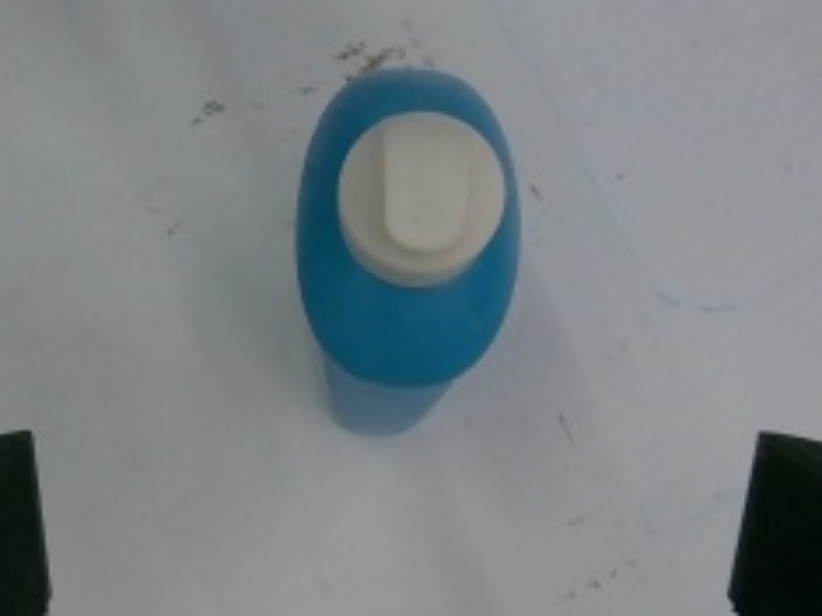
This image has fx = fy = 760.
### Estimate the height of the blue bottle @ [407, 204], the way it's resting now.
0.197 m.

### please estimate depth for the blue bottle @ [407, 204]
0.140 m.

